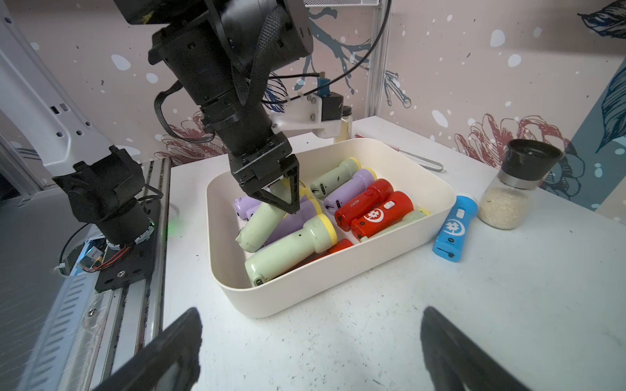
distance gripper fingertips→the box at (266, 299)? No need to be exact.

It's 17 centimeters.

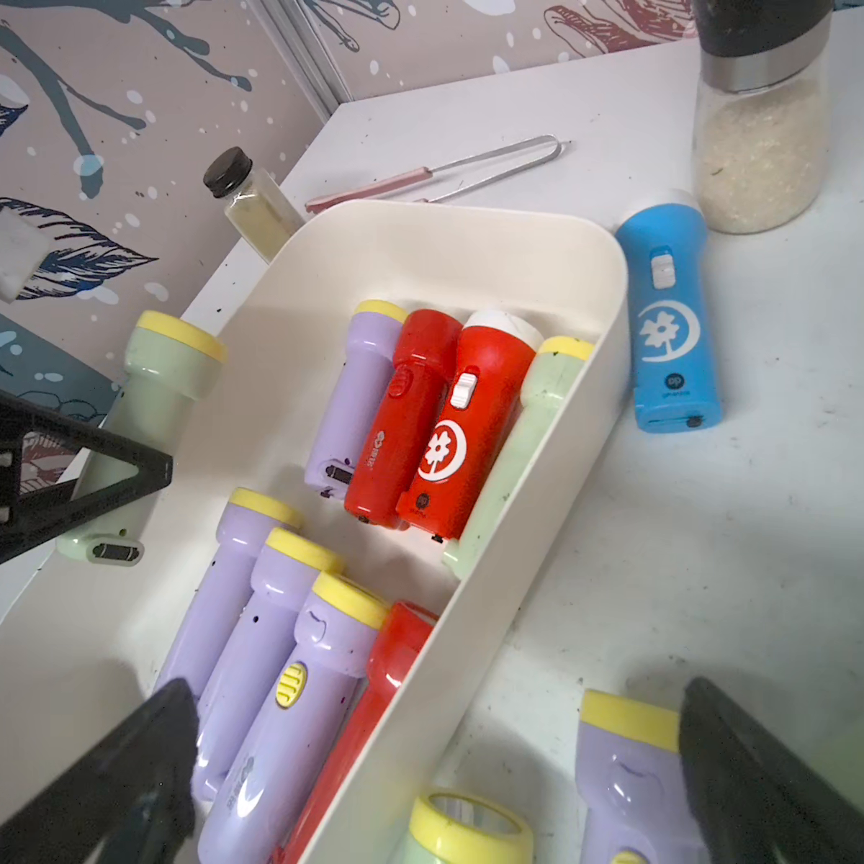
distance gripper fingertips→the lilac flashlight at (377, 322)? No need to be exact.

It's 25 centimeters.

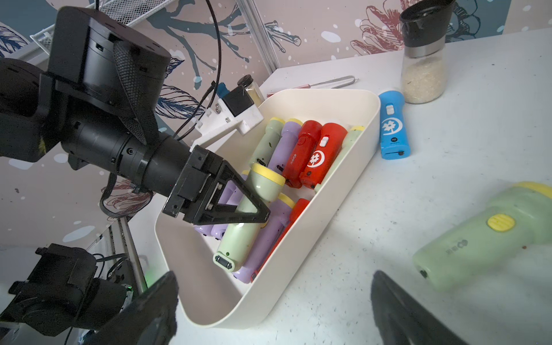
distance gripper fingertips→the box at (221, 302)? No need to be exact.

It's 20 centimeters.

